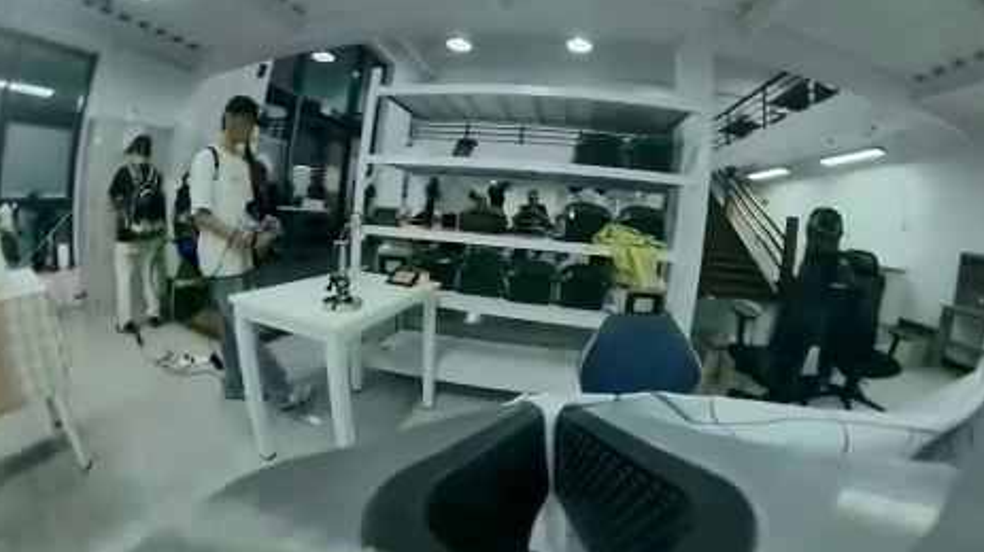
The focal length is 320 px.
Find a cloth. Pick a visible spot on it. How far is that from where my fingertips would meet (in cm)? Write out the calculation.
Where the fingertips would meet: pixel (560, 387), depth ≈ 11.0 cm
Cloth: pixel (632, 249), depth ≈ 159.0 cm
Ahead = object depth - fingertip depth = 159.0 - 11.0 = 148.0 cm
Right of the fingertips ≈ 46.8 cm
Down from the fingertips ≈ -0.7 cm
Distance = sqrt(ahead^2 + right^2 + down^2) = sqrt(148.0^2 + 46.8^2 + (-0.7)^2) = 155.2 cm
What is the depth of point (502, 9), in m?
2.01
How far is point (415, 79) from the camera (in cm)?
702.6
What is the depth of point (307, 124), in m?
4.67
